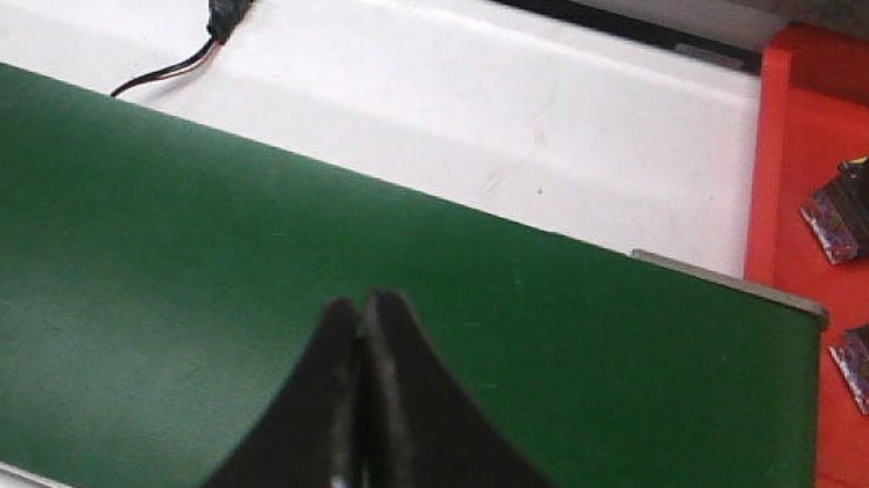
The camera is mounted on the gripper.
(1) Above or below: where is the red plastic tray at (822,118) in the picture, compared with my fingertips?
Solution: The red plastic tray at (822,118) appears above the fingertips in the picture.
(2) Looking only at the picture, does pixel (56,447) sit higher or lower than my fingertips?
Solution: Pixel (56,447) is lower in the picture.
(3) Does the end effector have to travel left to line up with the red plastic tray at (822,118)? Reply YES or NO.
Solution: NO
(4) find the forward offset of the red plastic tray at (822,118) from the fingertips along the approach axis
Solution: 310 millimetres along the approach axis.
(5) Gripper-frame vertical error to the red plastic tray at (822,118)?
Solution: Move 70 millimetres down.
